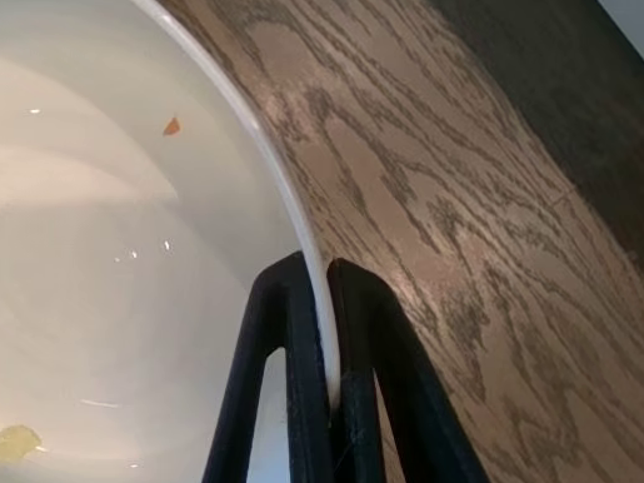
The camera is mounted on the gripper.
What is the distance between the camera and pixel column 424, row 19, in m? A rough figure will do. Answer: ~0.65 m
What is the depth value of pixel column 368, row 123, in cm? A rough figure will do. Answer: ~64 cm
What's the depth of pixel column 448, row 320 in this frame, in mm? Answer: ~632 mm
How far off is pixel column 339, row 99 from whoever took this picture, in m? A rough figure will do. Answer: ~0.64 m
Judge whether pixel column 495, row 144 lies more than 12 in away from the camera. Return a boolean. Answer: true
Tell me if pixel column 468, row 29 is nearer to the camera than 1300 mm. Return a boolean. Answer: true
